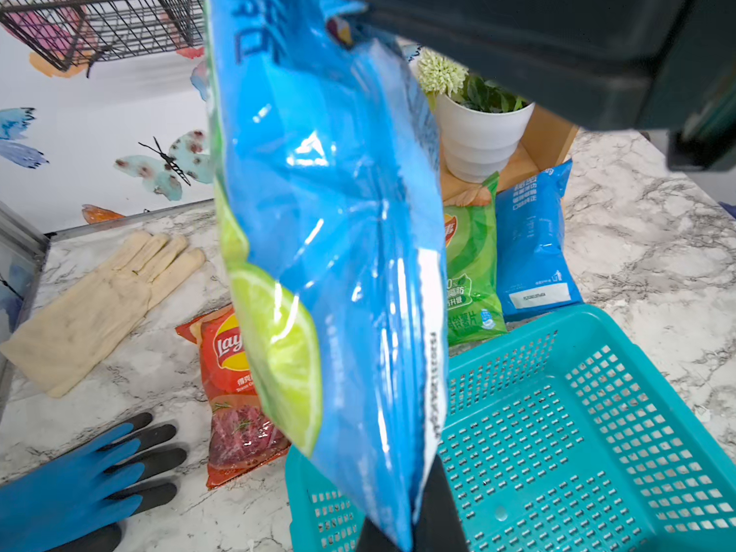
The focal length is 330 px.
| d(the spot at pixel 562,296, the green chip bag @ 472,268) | 10.0 centimeters. |
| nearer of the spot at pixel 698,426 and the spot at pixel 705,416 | The spot at pixel 698,426. |
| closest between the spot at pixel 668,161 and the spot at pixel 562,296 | The spot at pixel 668,161. |
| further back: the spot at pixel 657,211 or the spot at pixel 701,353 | The spot at pixel 657,211. |
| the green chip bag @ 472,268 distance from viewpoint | 36.1 centimeters. |
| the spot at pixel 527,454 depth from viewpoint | 35.8 centimeters. |
